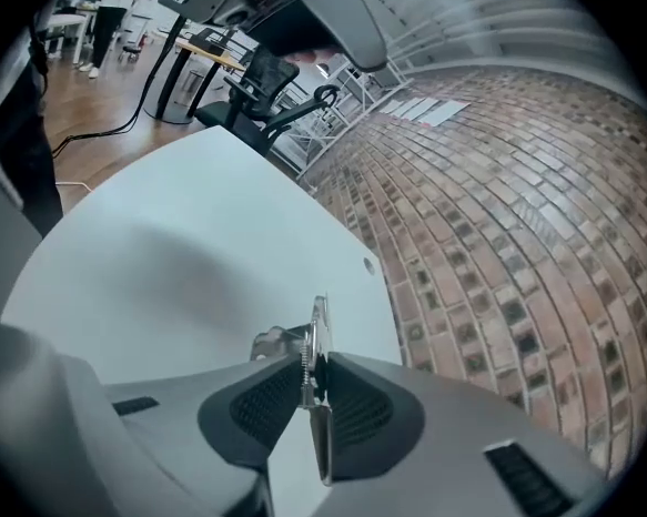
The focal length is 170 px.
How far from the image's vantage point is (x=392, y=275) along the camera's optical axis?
1.664ft

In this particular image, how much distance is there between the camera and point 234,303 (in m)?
0.156

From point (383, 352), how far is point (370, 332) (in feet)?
0.196

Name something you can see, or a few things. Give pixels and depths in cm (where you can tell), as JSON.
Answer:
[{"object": "white table", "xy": [162, 240], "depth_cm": 12.3}, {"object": "metal clip", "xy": [319, 332]}]

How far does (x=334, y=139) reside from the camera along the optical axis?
1831mm

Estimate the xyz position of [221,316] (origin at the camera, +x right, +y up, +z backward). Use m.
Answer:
(-0.098, -0.056, -0.139)

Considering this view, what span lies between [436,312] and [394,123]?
53.19 inches

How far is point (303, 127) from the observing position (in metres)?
1.792

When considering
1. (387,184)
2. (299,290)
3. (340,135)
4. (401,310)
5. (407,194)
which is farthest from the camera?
(340,135)

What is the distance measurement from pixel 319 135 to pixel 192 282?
2371 mm

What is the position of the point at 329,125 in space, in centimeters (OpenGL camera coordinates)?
(10.0, 206.1, -221.0)

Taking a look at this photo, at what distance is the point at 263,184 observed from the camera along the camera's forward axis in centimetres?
28.1

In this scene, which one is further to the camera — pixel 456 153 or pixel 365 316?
pixel 456 153

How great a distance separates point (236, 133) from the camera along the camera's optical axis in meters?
0.853

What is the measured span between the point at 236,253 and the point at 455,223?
56.1cm

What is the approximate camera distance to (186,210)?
6.09 inches

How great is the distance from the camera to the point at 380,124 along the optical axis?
1.186 meters

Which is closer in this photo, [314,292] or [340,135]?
[314,292]
